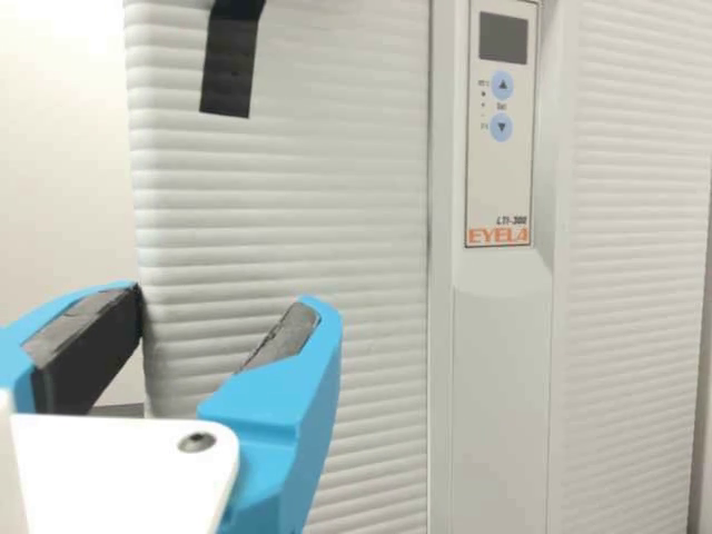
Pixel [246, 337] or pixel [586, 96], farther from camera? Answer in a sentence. As for pixel [246, 337] and pixel [586, 96], the farther away is pixel [586, 96].
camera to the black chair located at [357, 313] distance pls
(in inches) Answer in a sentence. I can't answer that: there isn't a black chair in the photo.
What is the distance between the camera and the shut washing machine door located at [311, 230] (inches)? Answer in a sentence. No shut washing machine door in view, so I can't say.
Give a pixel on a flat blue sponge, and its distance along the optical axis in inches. I can't find the flat blue sponge in this picture.
